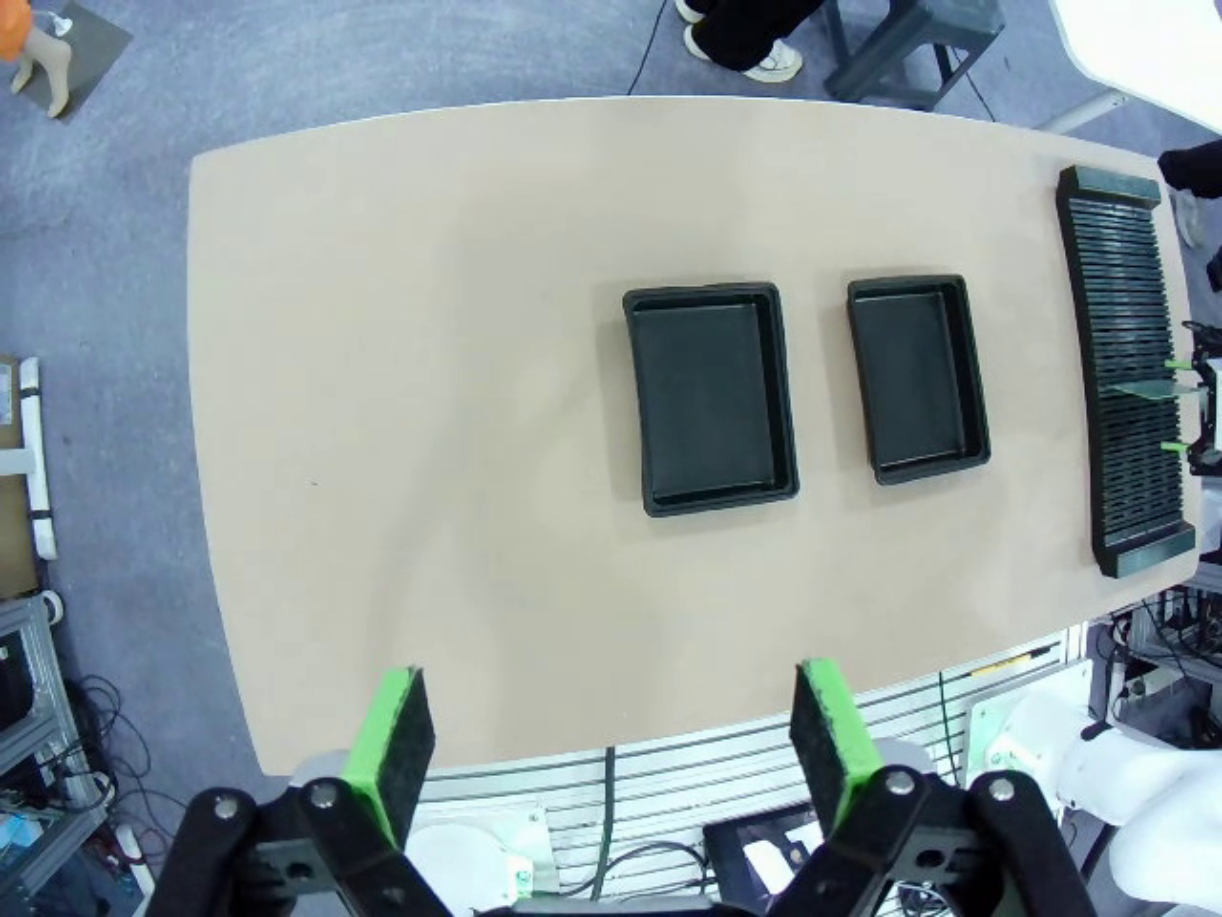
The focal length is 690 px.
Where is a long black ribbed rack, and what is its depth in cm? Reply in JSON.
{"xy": [1138, 530], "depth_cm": 66.6}
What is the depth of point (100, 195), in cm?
125.0
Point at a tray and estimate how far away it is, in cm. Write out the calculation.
Location: (707, 342)
Edges: (700, 286), (722, 507)
Span in pixels = sqrt((722 - 700)^2 + (507 - 286)^2) = 222 px
Physical span: about 18.9 cm
Distance = focal length * physical span / span in pixels = 690 * 18.9 / 222 = 58.7 cm
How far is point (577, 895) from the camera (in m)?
0.731
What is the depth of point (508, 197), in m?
0.568
